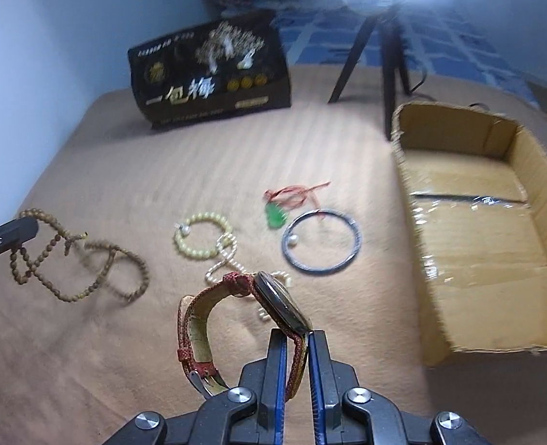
3D distance between the surface at (44, 276) and the surface at (239, 237): 29 cm
further back: the surface at (239, 237) or the surface at (233, 106): The surface at (233, 106)
camera depth of the surface at (44, 276): 32 cm
camera proximity the surface at (333, 370) vs the surface at (495, 407): The surface at (333, 370)
estimated depth of the surface at (498, 208): 25 cm
camera range to the surface at (523, 183): 25 cm
